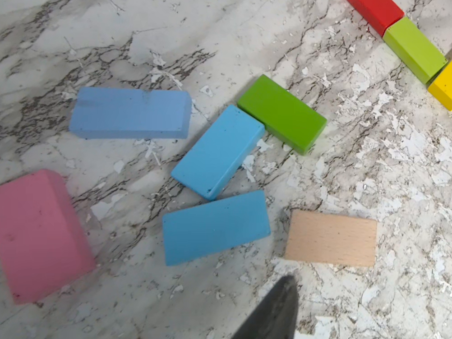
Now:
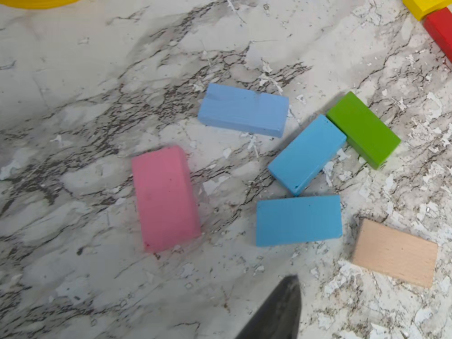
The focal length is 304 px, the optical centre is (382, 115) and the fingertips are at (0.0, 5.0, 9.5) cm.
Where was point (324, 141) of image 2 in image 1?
[237, 134]
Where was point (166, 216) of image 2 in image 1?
[42, 255]
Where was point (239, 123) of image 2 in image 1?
[129, 129]
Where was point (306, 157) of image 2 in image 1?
[216, 155]
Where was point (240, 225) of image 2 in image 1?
[147, 245]
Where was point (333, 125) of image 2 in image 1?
[246, 115]
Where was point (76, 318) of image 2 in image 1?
out of view
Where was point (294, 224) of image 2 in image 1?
[212, 232]
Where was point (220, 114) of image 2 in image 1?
[101, 122]
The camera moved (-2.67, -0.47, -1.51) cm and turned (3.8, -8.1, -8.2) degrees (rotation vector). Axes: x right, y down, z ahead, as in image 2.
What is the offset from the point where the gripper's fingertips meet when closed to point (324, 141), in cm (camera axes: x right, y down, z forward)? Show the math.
Same point in image 1: (237, 134)
Lens distortion: small
Corrected for the turn = (237, 134) rotated by (-3.8, 8.1, 8.2) degrees = (284, 136)
Parallax in x = 284 − 324 = -40 px
Pixels from centre = 284 − 382 = -98 px
Depth = (focal length × move right − pixels from centre × move ahead) ÷ parallax = (304 × (-2.67) − (-98) × (-1.51)) ÷ (-40) = (-811.68 − 147.98) ÷ (-40) = -959.66 ÷ (-40) = 24.0 cm
Right of the camera ≈ -4.6 cm
Down from the camera ≈ 1.9 cm
From the fingertips = (right, down, depth) − fingertips = (-4.6, 1.9, 24.0) − (0.0, 5.0, 9.5) = (-4.6, -3.1, 14.5) cm
Between the fingers? no
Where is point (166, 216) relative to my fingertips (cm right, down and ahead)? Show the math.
Same point in image 1: (42, 255)
Lens distortion: small
Corrected for the turn = (42, 255) rotated by (-3.8, 8.1, 8.2) degrees = (104, 217)
Parallax in x = 104 − 166 = -62 px
Pixels from centre = 104 − 382 = -278 px
Depth = (focal length × move right − pixels from centre × move ahead) ÷ parallax = (304 × (-2.67) − (-278) × (-1.51)) ÷ (-62) = (-811.68 − 419.78) ÷ (-62) = -1231.46 ÷ (-62) = 19.9 cm
Right of the camera ≈ -14.2 cm
Down from the camera ≈ 6.1 cm
From the fingertips = (right, down, depth) − fingertips = (-14.2, 6.1, 19.9) − (0.0, 5.0, 9.5) = (-14.2, 1.1, 10.4) cm
Between the fingers? no
